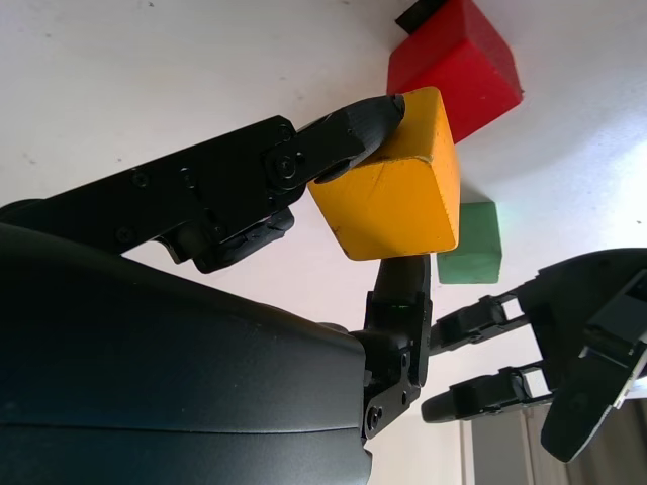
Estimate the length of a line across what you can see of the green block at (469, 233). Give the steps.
Physical size ~ 6.2 cm
Edge pixels: (469, 204), (469, 283)
Apparent size = 283 - 204 = 79 px
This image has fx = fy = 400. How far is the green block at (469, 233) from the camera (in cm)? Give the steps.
Depth = focal length * physical size / apparent size = 400 * 6.2 / 79 = 31.4 cm
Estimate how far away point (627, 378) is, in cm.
18.3
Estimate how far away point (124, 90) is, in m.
0.277
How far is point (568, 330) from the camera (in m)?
0.236
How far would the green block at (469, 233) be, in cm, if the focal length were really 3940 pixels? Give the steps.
Depth = focal length * physical size / apparent size = 3940 * 6.2 / 79 = 309.2 cm
